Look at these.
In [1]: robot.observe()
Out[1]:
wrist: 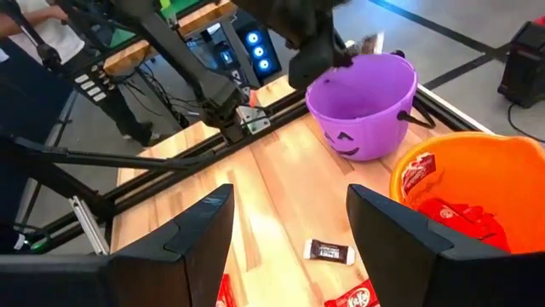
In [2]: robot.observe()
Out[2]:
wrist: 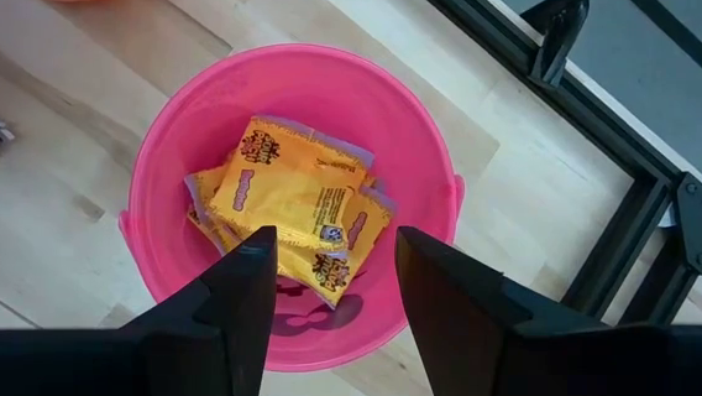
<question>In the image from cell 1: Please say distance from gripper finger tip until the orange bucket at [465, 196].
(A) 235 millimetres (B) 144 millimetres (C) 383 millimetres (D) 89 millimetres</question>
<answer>(C)</answer>
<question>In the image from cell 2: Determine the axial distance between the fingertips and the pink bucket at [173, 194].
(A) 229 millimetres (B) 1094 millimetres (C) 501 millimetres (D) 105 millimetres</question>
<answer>(D)</answer>
